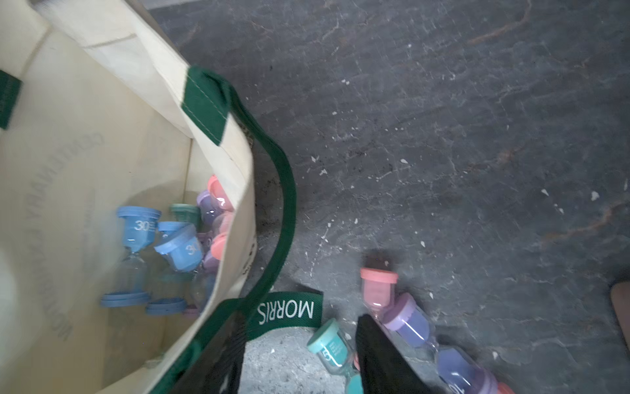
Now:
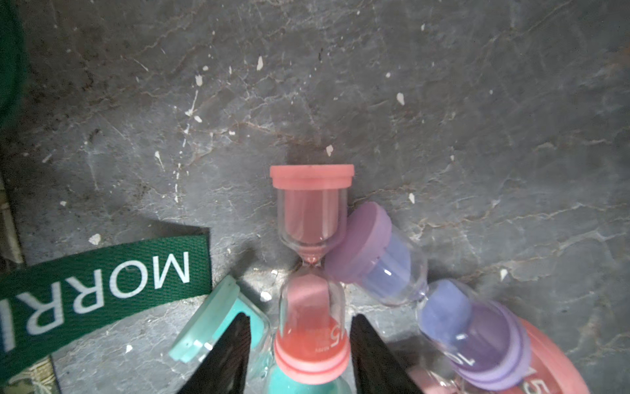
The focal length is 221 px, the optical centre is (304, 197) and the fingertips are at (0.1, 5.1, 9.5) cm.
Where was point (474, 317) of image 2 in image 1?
[467, 370]
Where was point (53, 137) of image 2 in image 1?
[266, 239]
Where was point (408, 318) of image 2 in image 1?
[432, 372]
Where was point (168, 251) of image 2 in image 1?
[305, 300]
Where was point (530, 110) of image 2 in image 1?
[496, 258]
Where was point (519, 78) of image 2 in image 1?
[487, 242]
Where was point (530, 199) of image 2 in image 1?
[505, 308]
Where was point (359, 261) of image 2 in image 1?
[399, 321]
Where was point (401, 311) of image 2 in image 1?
[428, 366]
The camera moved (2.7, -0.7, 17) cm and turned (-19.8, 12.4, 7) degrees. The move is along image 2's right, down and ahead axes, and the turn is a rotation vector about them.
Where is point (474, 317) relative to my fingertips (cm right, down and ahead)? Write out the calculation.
Match in image 1: (467, 370)
Lens distortion: small
Without the rotation = (467, 370) rotated by (19.8, -12.4, -7) degrees = (395, 246)
Shift in x = 395 - 474 = -79 px
Pixels from centre = 395 - 304 = 91 px
Depth = (focal length * move right - pixels from centre * move ahead) / shift = (221 * 2.7 - 91 * 17) / (-79) = (596.7 - 1547) / (-79) = -950.3 / (-79) = 12.0 cm
Right of the camera ~ 9.2 cm
Down from the camera ~ 6.1 cm
Offset = (right, down, depth) - fingertips = (9.2, 6.1, 12.0) - (0.1, 5.1, 9.5) = (9.1, 1.0, 2.5) cm
Would the fingertips close on that exact spot? no
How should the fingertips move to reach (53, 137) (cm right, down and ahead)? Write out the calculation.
Match in image 1: (266, 239)
Lens distortion: small
Without the rotation = (266, 239) rotated by (19.8, -12.4, -7) degrees = (215, 170)
Shift in x = 215 - 53 = 162 px
Pixels from centre = 215 - 304 = -89 px
Depth = (focal length * move right - pixels from centre * move ahead) / shift = (221 * 2.7 - (-89) * 17) / 162 = (596.7 - (-1513)) / 162 = 2109.7 / 162 = 13.0 cm
Right of the camera ~ -14.8 cm
Down from the camera ~ -3.3 cm
Offset = (right, down, depth) - fingertips = (-14.8, -3.3, 13.0) - (0.1, 5.1, 9.5) = (-14.9, -8.4, 3.5) cm
Would the fingertips close on that exact spot? no
